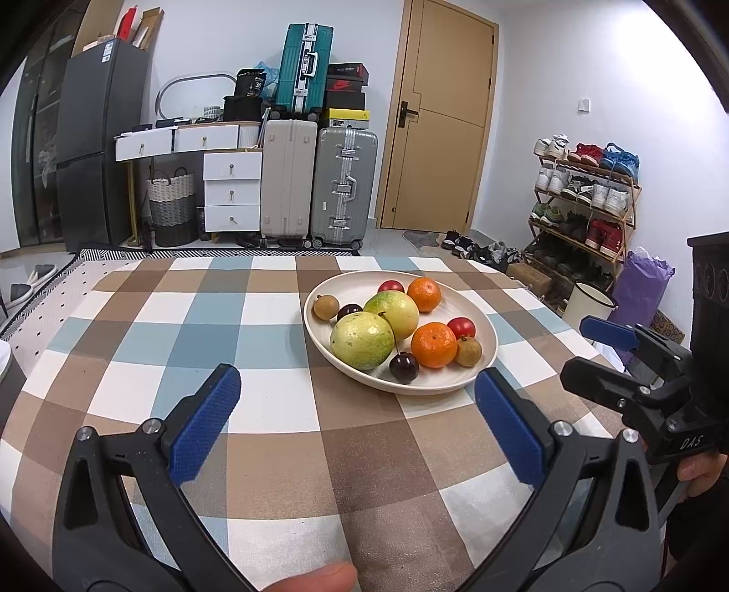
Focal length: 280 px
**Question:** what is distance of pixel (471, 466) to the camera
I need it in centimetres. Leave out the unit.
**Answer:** 15.4

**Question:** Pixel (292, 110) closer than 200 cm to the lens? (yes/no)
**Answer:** yes

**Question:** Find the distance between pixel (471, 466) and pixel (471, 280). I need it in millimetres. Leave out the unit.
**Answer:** 332

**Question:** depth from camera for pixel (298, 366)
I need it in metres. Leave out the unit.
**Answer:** 0.230

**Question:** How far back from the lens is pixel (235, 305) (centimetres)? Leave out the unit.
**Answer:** 29.5

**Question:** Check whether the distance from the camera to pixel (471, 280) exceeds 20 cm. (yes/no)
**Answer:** yes

